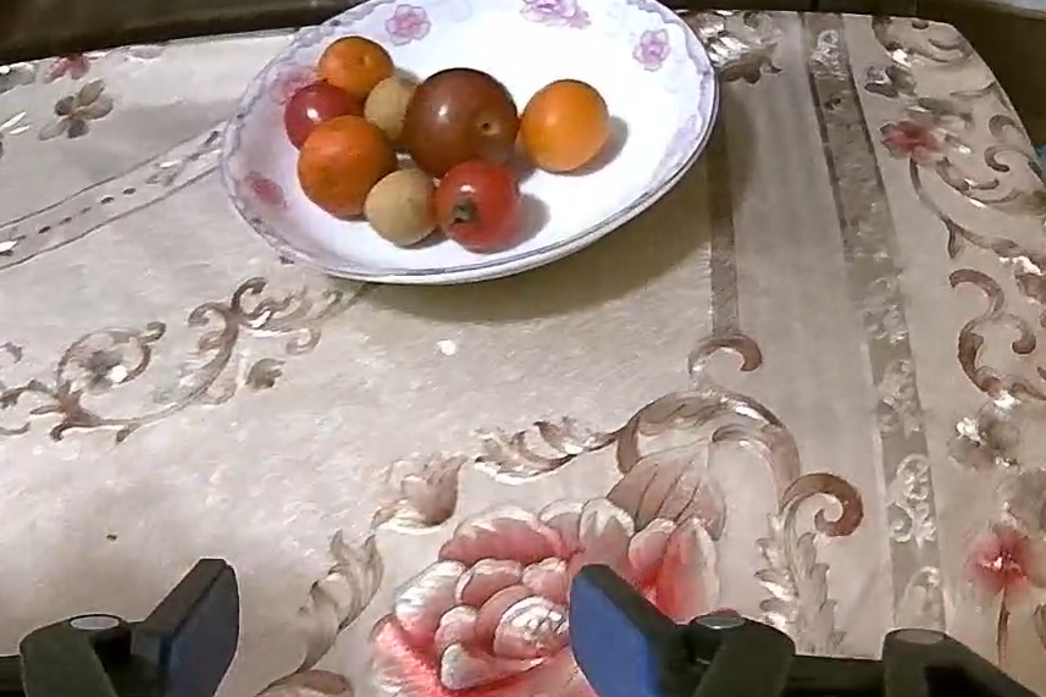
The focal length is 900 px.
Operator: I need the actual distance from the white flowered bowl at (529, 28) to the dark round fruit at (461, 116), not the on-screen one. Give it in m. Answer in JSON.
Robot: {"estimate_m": 0.09}
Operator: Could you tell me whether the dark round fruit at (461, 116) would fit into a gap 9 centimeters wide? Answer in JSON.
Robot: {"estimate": true}
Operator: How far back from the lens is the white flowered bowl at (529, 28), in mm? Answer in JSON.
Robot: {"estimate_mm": 366}
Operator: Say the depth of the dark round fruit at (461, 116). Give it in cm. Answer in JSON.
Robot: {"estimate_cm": 30}
